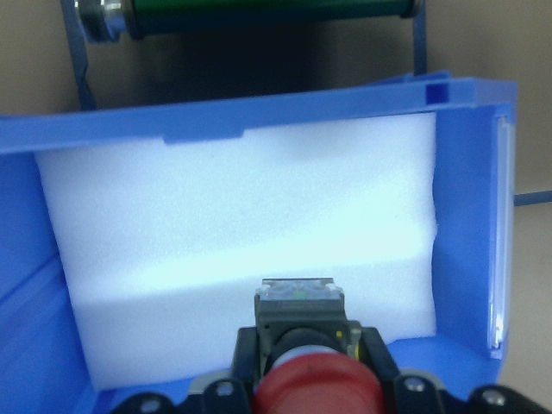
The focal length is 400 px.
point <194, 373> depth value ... 0.309 m
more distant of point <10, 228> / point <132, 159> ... point <132, 159>
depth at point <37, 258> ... 0.251 m
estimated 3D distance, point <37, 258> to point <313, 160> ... 0.192 m
